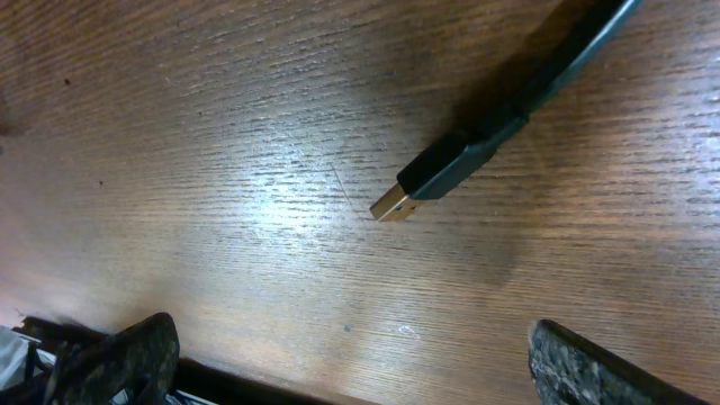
**Question:** I'd like the distance from the camera to pixel (375, 286). Roughly is fine.
**Answer:** 0.14 m

**Question:** What's the camera's distance to pixel (170, 254)? Roughly is fine.
**Answer:** 0.19 m

**Question:** i need the depth for pixel (163, 280)
Roughly is fine.
**Answer:** 0.22 m

**Question:** Let me know the depth of pixel (342, 28). Roughly is fine.
**Answer:** 0.08 m

**Question:** Give the depth of pixel (239, 83) relative to the camera. Roughly is fine.
**Answer:** 0.11 m

